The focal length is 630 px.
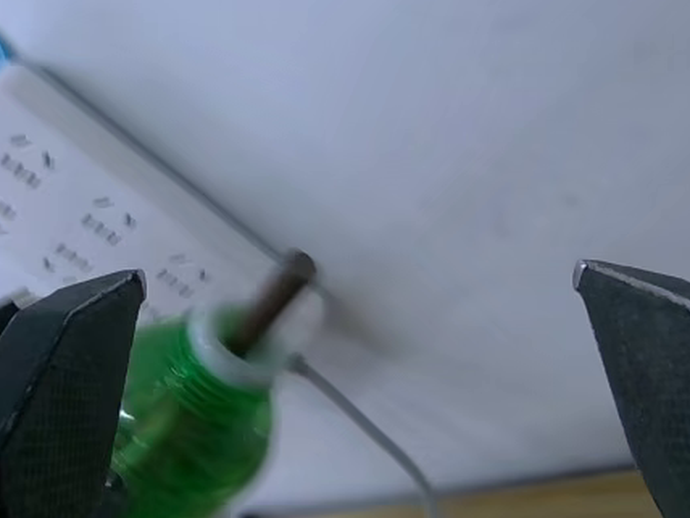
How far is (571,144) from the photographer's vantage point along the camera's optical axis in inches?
9.33

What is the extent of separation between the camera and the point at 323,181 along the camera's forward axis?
0.28 m

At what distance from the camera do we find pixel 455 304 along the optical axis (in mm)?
318

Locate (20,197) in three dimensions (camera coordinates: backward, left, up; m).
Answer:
(-0.286, 0.154, 0.029)

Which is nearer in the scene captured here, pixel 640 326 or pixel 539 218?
pixel 640 326

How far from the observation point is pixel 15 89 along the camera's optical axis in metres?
0.25

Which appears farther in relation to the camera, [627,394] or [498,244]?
[498,244]

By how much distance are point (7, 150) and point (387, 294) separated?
0.634 feet

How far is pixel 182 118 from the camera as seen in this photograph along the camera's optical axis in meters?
0.27

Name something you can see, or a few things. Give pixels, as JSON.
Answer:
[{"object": "bottle", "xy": [194, 421]}]

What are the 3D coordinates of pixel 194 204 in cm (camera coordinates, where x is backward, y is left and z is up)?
(-28.0, 6.9, 2.5)

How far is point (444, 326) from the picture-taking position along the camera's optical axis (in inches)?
13.06

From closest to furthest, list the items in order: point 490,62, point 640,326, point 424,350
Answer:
point 640,326
point 490,62
point 424,350

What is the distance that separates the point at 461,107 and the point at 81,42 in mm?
163

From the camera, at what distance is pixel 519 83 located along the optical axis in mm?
224

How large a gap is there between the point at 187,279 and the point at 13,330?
23.9 centimetres

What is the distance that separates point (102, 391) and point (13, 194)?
0.24 m

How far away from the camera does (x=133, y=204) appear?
0.930 ft
